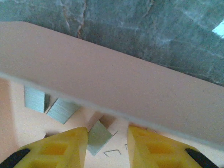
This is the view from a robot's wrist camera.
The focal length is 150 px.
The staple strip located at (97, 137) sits 0.7 centimeters from the gripper's fingertips.
